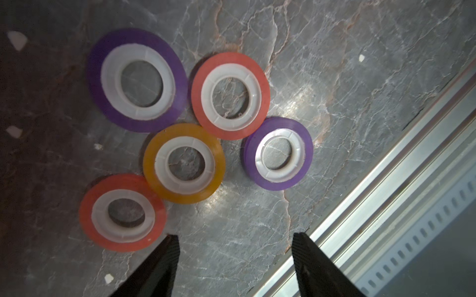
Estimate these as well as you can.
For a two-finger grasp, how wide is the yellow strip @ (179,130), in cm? 5.6 centimeters.
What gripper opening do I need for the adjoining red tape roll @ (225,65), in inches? 2.0 inches.
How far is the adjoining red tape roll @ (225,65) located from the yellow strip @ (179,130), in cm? 5.0 centimeters.
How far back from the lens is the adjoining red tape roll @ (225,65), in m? 0.104 meters.
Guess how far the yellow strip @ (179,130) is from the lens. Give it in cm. 11.3 centimeters.
